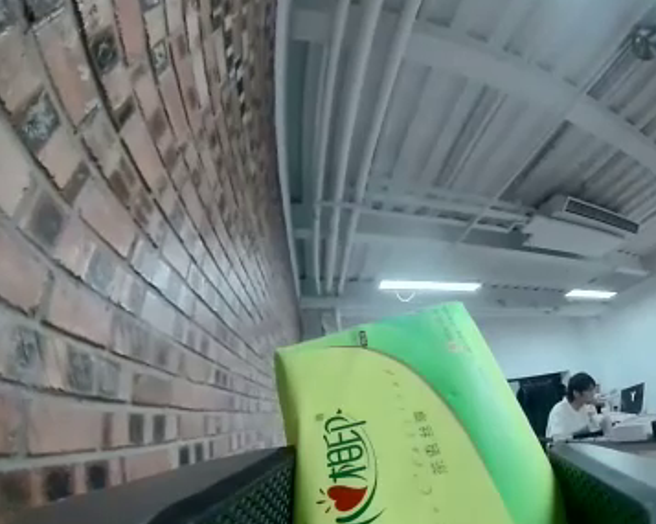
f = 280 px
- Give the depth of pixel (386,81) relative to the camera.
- 1.24m
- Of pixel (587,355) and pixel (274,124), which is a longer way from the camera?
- pixel (587,355)
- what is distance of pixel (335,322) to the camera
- 3.52m
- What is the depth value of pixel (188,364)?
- 0.56m
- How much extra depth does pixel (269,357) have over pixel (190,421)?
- 0.93m
